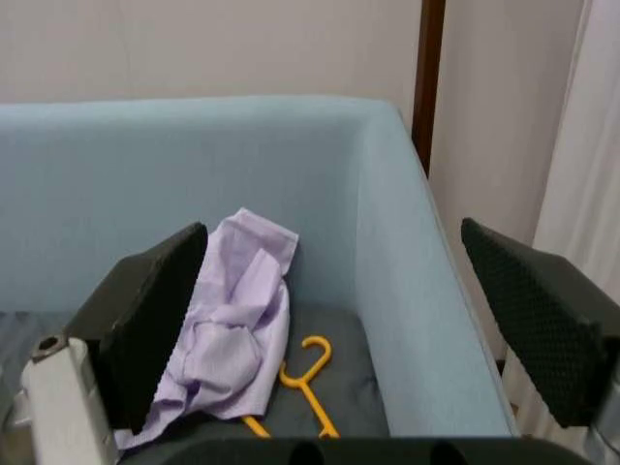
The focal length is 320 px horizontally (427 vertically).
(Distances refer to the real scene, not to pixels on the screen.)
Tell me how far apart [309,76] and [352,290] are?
0.426m

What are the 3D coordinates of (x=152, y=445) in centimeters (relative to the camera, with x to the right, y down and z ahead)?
(-22.6, 23.1, 45.3)

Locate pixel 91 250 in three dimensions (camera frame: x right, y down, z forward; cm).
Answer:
(-55.3, 3.2, 79.7)

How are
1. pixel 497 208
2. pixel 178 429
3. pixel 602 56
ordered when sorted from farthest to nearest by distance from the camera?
pixel 497 208
pixel 602 56
pixel 178 429

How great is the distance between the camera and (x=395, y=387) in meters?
0.454

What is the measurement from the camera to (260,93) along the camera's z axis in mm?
827

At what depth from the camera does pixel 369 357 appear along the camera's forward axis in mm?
608

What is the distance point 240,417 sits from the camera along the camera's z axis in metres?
0.483

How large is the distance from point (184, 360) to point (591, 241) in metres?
0.876

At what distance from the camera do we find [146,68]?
31.92 inches

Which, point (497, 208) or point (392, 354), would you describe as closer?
point (392, 354)

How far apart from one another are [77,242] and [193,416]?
1.793 ft

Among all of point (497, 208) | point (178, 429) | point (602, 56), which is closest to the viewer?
point (178, 429)

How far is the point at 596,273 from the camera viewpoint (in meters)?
0.701

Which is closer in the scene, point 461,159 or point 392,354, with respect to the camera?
point 392,354

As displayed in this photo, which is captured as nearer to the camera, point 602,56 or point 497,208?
point 602,56

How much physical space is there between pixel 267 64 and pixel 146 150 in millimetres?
338

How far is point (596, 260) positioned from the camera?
2.307 feet

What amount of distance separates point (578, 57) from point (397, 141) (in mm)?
451

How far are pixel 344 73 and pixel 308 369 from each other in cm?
56.0

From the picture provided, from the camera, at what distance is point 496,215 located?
3.040 ft

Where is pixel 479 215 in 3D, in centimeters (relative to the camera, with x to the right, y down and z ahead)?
(50.7, -4.0, 92.3)

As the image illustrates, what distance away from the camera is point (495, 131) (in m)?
0.856
